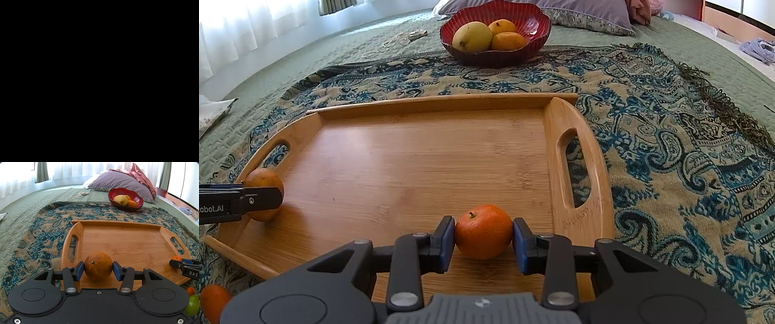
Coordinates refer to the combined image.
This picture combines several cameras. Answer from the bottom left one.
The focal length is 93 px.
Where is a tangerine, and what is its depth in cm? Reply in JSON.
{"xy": [176, 258], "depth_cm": 18.5}
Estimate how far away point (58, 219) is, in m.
0.344
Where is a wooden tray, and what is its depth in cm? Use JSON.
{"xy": [124, 242], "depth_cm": 25.9}
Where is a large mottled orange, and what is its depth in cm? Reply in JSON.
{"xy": [98, 265], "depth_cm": 12.9}
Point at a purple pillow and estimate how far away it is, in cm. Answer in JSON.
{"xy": [118, 180], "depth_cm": 77.6}
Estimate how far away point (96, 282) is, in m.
0.164
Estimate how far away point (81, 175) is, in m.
1.246
